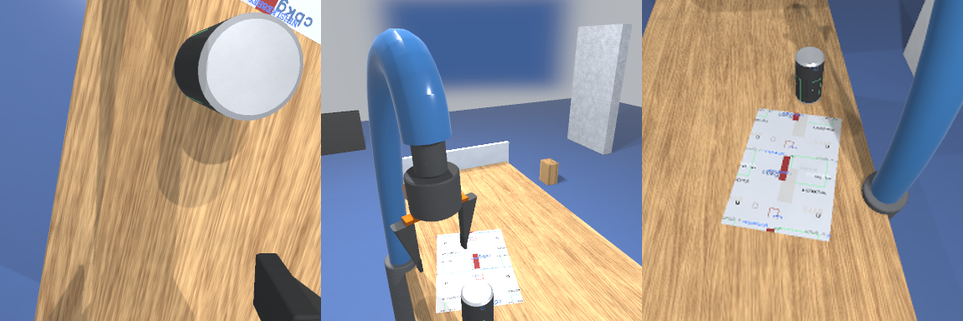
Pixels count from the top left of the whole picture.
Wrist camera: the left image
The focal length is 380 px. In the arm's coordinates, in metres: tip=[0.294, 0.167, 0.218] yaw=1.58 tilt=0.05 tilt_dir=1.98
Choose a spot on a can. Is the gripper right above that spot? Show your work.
Can: pixel (241, 66)
Spot straight below the gripper: (115, 119)
Gap right in the picture ≈ 0.080 m
Gap up in the picture ≈ 0.046 m
Picture right, in the arm's axes = (cos(yaw), sin(yaw)) = (cos(1.58), sin(1.58)) = (-0.009, 1.000)
Picture up, in the arm's axes = (-sin(yaw), cos(yaw)) = (-1.000, -0.009)
Move = gap right * picture right + gap up * picture up = 0.080 * (-0.009, 1.000) + 0.046 * (-1.000, -0.009) = (-0.047, 0.080) m
Target = tip + move = (0.294, 0.167) + (-0.047, 0.080) = (0.247, 0.247) m
Length of the move = sqrt((-0.047)^2 + 0.080^2) = 0.093 m
Lined up (within 0.02 m)? 0.093 >= 0.02, so no
